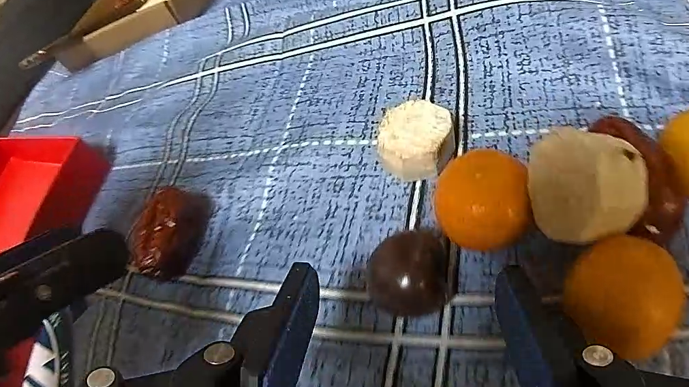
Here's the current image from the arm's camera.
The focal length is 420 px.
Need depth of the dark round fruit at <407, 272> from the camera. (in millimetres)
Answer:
122
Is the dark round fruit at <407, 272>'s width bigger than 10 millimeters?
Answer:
Yes.
